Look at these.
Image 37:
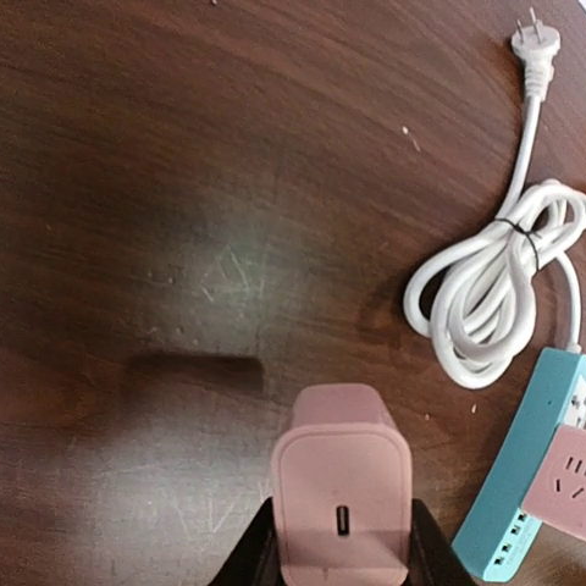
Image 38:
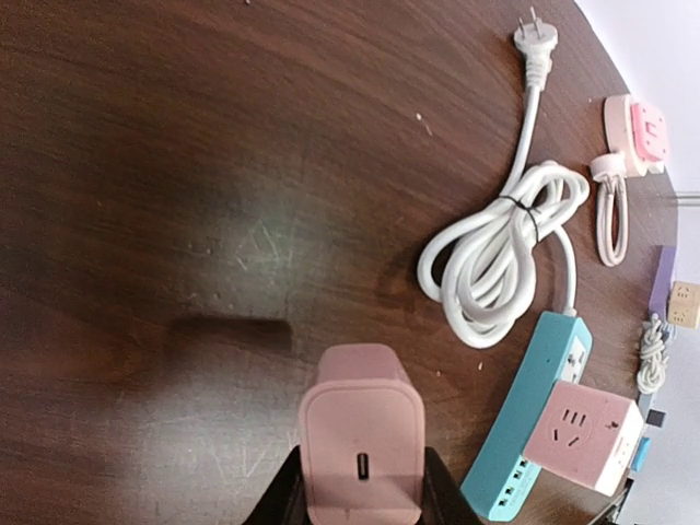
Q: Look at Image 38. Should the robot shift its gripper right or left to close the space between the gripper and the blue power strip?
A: Right
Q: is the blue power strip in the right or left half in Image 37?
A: Right
